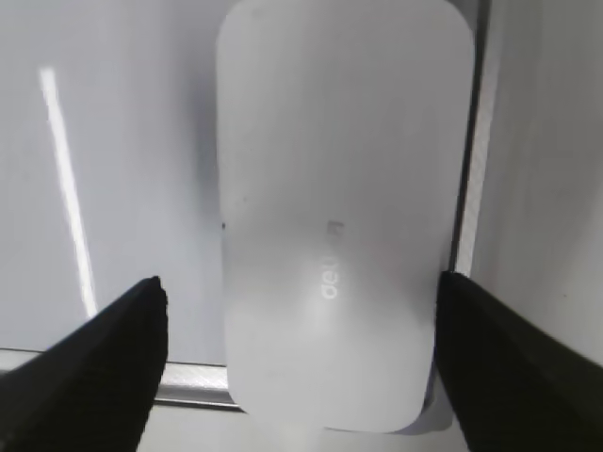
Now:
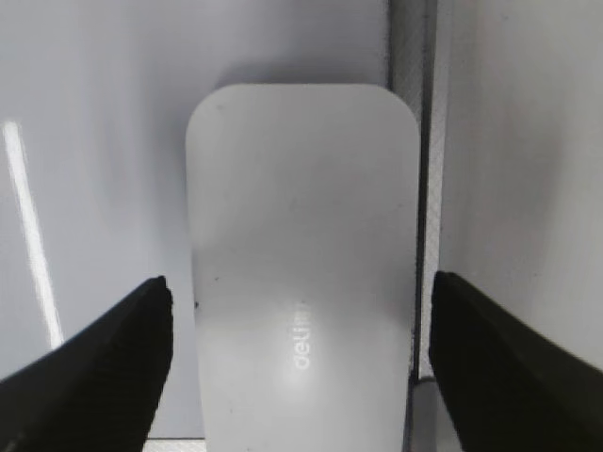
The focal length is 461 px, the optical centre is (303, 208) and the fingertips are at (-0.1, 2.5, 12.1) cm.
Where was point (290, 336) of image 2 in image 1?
[319, 264]
